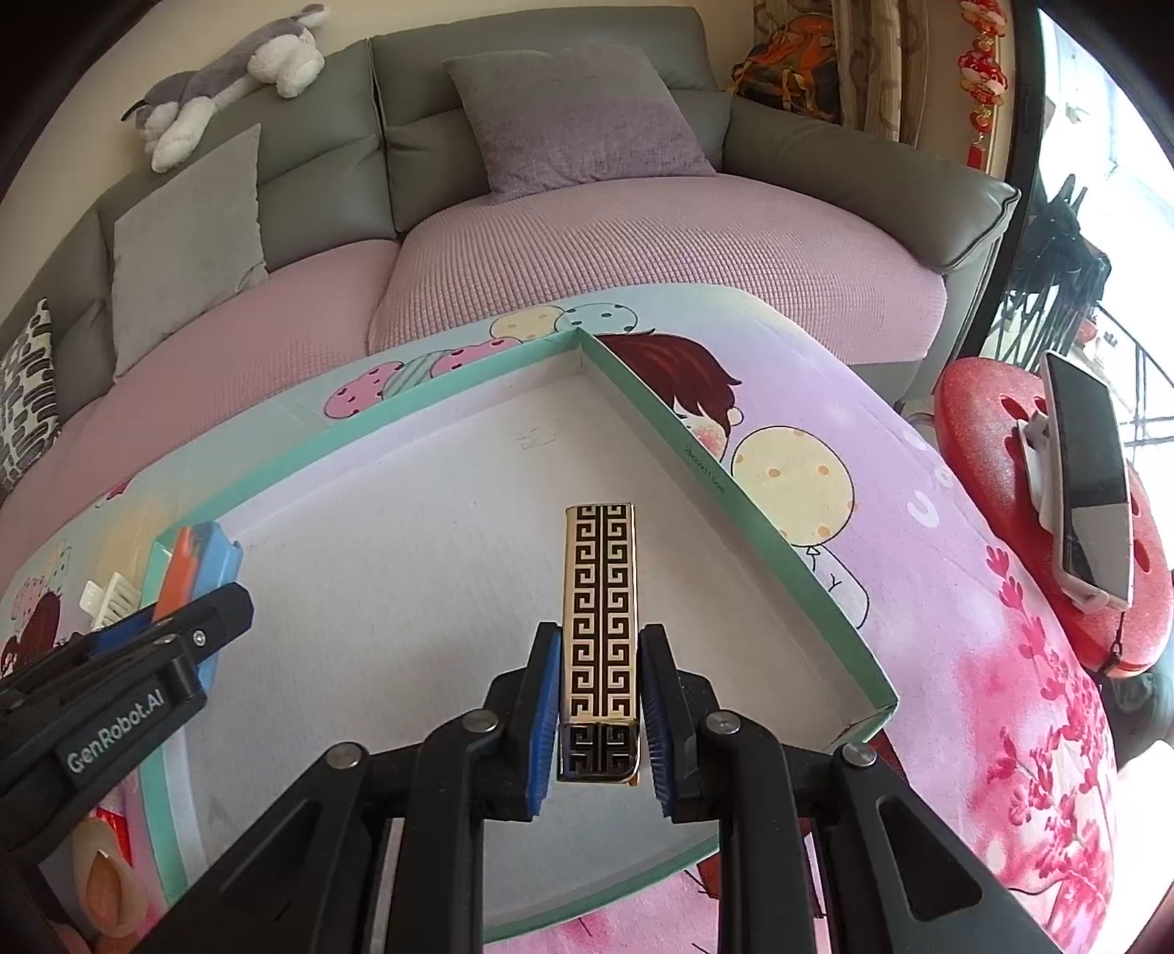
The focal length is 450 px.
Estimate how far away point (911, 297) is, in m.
0.468
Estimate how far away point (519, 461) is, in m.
0.214
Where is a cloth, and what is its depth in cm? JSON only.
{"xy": [954, 588], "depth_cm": 15.0}
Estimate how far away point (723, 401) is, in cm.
22.4
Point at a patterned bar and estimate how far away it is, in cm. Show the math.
Pixel: (599, 624)
Edges: (563, 641), (637, 644)
Span in pixels = √((637 − 563)² + (644 − 641)²) = 74 px
True span ≈ 1.9 cm
Distance = focal length × true span ÷ span in pixels = 450 × 1.9 ÷ 74 = 11.6 cm
